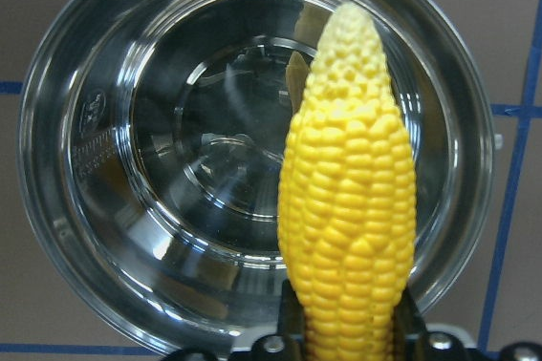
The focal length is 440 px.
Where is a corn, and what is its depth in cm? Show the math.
Position in the image: (347, 189)
Endpoints: (279, 189), (415, 189)
Size in pixels = 415 − 279 = 136 px
Real size ≈ 4.1 cm
Depth = focal length × real size / size in pixels = 440 × 4.1 / 136 = 13.3 cm
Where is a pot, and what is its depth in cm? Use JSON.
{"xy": [156, 115], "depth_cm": 30.5}
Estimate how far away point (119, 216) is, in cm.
27.4
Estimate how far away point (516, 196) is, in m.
0.379
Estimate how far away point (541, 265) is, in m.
0.399
